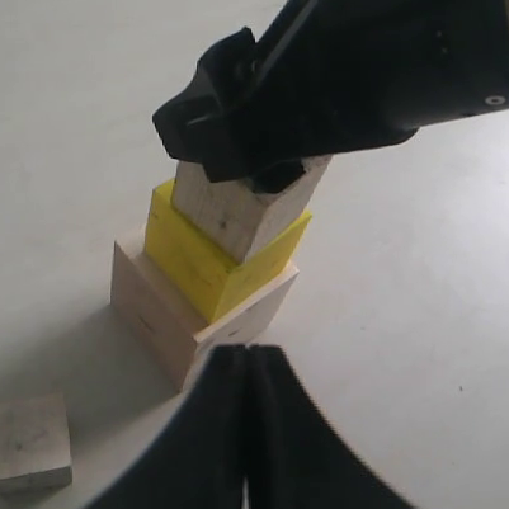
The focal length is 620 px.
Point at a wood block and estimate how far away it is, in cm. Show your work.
Position in the image: (29, 453)
Edges: (23, 400), (34, 488)
Size in pixels = √((34 - 23)² + (488 - 400)²) = 89 px
Actual size ≈ 4.7 cm
Distance from the camera = focal length × actual size / size in pixels = 620 × 4.7 / 89 = 32.7 cm
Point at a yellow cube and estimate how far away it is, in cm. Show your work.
Position in the image: (207, 276)
Edges: (144, 240), (279, 271)
Size in pixels = √((279 - 144)² + (271 - 240)²) = 139 px
Actual size ≈ 7.7 cm
Distance from the camera = focal length × actual size / size in pixels = 620 × 7.7 / 139 = 34.3 cm
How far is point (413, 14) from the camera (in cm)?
17.7
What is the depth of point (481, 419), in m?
0.432
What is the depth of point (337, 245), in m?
0.490
